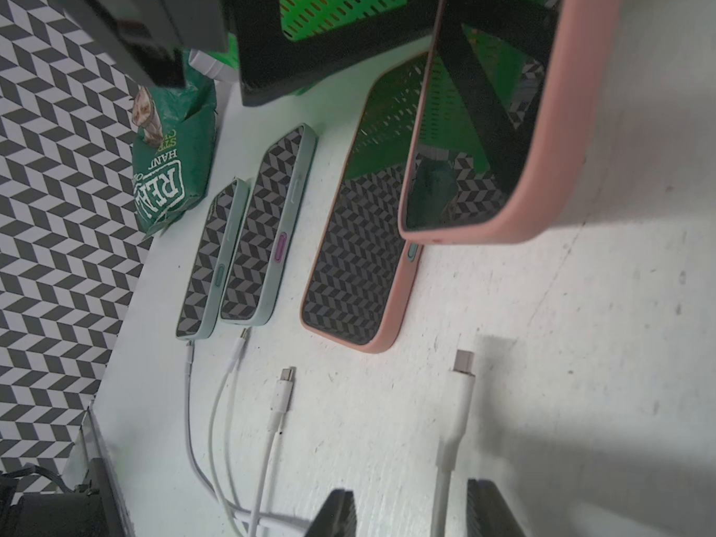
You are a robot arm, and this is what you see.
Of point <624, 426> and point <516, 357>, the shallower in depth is point <624, 426>.
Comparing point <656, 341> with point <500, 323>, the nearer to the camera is point <656, 341>.
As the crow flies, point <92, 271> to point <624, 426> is 28.0 inches.
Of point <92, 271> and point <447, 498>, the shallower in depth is point <447, 498>.
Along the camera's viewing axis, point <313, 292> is 7.4 inches out.
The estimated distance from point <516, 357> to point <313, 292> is 4.3 inches.
